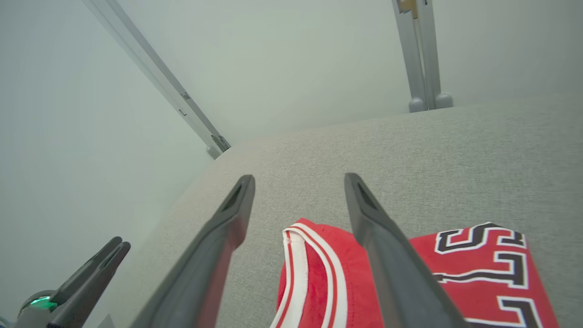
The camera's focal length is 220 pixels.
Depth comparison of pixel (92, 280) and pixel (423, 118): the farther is pixel (423, 118).
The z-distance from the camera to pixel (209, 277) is 65mm.
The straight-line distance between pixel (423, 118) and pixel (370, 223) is 359mm.
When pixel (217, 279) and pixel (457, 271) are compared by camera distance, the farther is pixel (457, 271).
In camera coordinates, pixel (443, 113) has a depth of 356mm.
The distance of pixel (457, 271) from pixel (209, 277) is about 184mm.
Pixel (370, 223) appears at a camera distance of 79mm.
